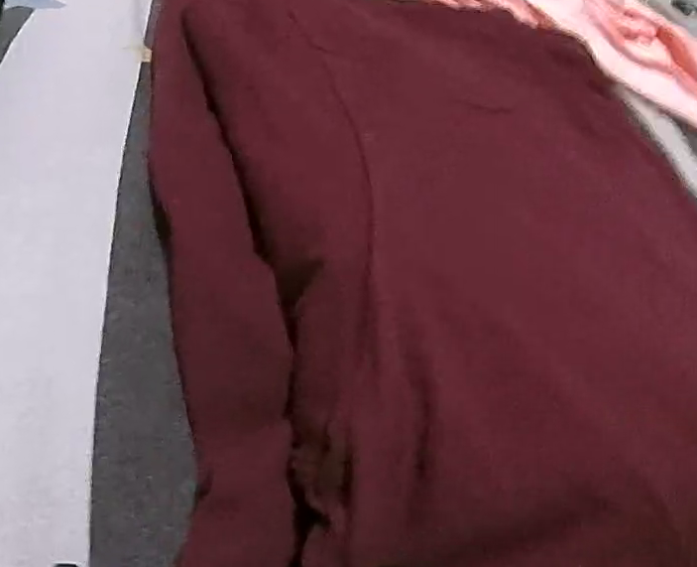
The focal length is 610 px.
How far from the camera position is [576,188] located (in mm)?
228

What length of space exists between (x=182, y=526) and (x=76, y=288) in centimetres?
6.9

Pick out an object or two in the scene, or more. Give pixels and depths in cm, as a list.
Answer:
- folded maroon garment (493, 264): 17.1 cm

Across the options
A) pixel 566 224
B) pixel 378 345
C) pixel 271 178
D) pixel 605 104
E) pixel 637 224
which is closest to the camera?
pixel 378 345

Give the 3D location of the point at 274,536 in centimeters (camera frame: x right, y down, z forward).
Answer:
(-1.4, 4.9, 11.1)

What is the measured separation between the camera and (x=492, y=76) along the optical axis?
0.929 ft

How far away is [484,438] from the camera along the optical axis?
0.128m

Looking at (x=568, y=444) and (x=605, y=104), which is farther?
(x=605, y=104)

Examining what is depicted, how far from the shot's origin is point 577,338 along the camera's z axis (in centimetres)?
16.5

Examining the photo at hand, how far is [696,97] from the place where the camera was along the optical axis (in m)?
0.493

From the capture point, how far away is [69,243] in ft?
0.506

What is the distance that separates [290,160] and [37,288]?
0.252ft

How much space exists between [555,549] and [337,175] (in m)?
0.111

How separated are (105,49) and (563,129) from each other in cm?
20.7

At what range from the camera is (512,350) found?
0.150 metres

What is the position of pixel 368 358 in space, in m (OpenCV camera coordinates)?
(0.004, 0.016, 0.133)

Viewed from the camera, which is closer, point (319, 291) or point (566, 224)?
point (319, 291)

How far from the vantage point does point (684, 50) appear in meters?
0.515
